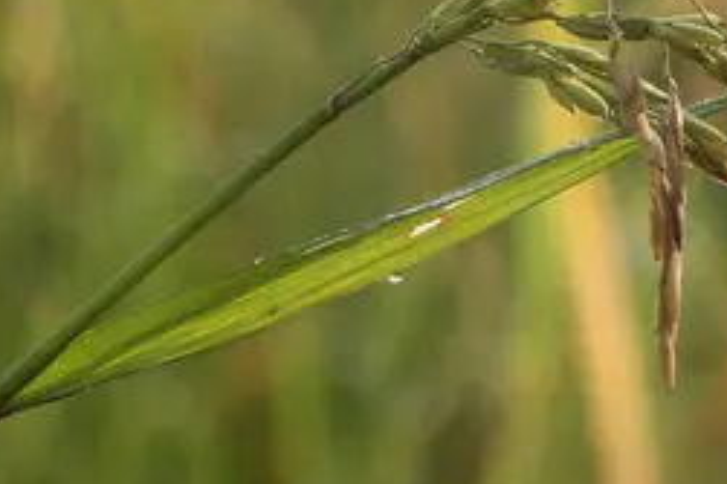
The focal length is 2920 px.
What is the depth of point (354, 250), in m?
0.477
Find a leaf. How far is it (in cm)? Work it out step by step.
Location: (311, 276)
Edges: (10, 410), (629, 143)
Span in pixels = √((629 − 10)² + (410 − 143)²) = 674 px
True span ≈ 11.0 cm
Depth = focal length × true span ÷ span in pixels = 2920 × 11.0 ÷ 674 = 47.7 cm
